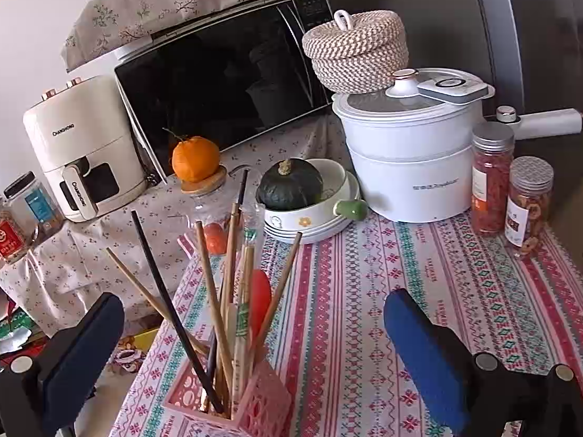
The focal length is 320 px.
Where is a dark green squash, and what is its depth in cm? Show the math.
Position in the image: (291, 186)
Opposite edges: (259, 184), (322, 184)
Size in the image = 322 - 259 = 63 px
Real size: about 9.7 cm
Distance from the camera = focal length * real size / size in the image = 320 * 9.7 / 63 = 49.3 cm
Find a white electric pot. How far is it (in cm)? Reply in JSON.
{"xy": [408, 145], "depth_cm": 36.3}
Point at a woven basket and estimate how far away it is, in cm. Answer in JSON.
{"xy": [355, 53], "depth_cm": 39.6}
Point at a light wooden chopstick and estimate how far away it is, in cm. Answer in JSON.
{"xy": [256, 352], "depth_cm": 23.7}
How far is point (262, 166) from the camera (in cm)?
71.0
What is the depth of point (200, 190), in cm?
51.4
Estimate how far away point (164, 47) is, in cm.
51.9
